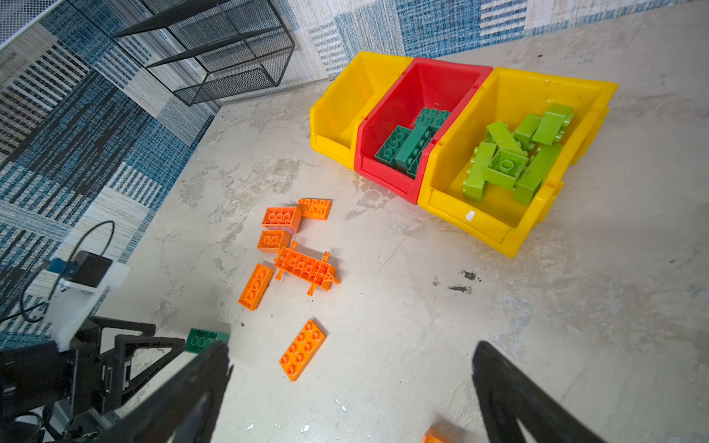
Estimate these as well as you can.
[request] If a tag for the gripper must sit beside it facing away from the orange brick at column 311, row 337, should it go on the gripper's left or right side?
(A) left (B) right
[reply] (B)
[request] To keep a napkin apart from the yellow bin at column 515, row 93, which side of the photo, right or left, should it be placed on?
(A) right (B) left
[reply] (B)
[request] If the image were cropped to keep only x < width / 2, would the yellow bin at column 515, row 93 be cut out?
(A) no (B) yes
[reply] (B)
